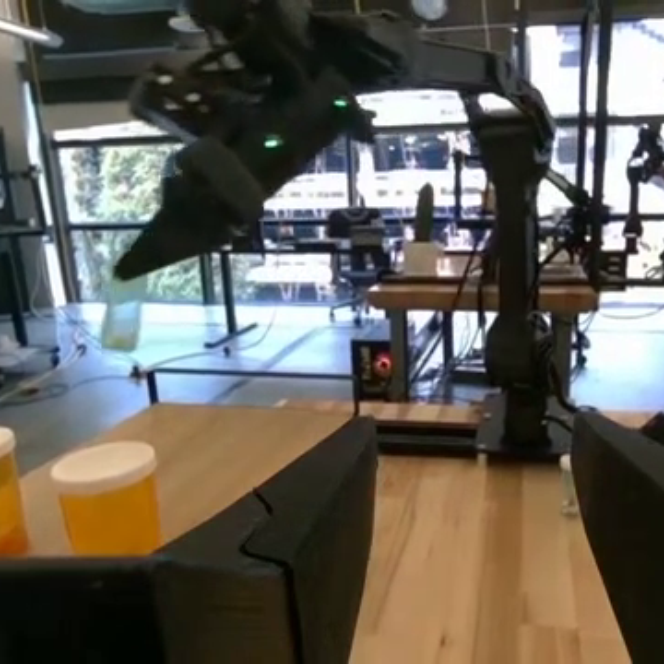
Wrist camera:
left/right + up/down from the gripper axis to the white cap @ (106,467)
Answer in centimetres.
Left by 15.6 cm / down by 9.6 cm.

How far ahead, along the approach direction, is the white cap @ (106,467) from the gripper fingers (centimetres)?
14.3 cm.

